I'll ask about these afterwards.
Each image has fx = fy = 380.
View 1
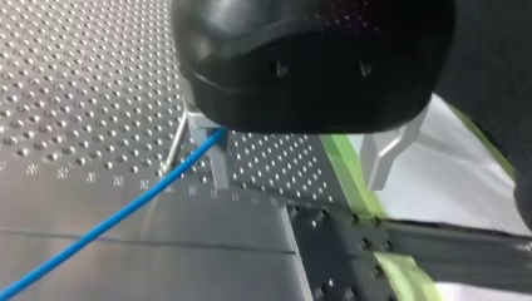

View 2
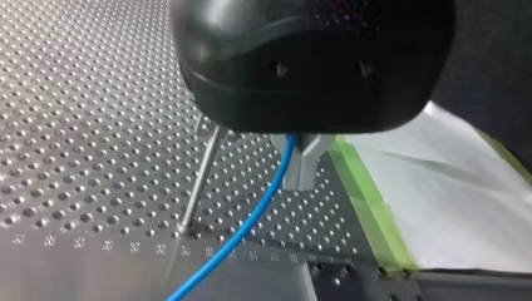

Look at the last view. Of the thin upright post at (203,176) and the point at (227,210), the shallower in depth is the thin upright post at (203,176).
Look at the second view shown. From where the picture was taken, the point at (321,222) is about 403 mm away.
